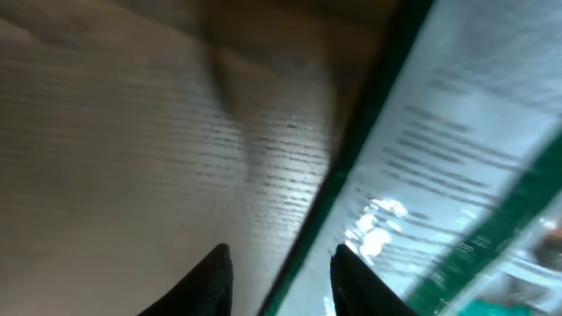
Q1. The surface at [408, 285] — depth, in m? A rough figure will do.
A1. 0.12 m.

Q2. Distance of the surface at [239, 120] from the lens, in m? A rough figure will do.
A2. 0.11 m.

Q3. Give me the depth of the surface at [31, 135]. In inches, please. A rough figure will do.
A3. 4 in.

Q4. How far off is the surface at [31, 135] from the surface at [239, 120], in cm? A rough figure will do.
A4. 8 cm.

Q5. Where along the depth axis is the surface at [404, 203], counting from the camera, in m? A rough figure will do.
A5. 0.10 m.

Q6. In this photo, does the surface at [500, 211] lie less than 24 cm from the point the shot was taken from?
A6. Yep.

